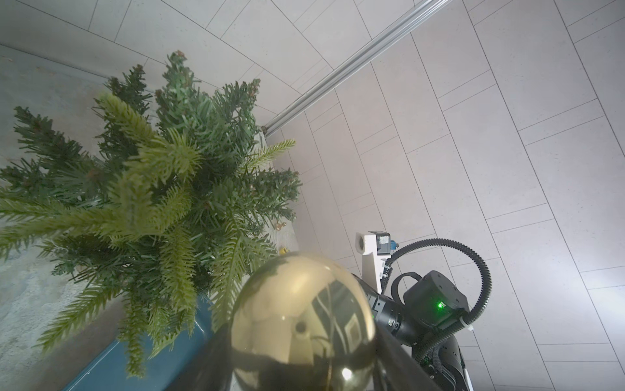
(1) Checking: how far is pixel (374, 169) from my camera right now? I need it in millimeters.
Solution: 725
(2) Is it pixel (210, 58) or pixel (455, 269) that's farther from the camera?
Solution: pixel (455, 269)
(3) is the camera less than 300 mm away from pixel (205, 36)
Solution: No
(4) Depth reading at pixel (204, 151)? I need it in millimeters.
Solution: 160
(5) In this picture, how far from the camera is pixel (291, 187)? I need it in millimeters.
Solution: 153
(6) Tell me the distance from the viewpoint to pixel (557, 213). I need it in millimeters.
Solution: 534
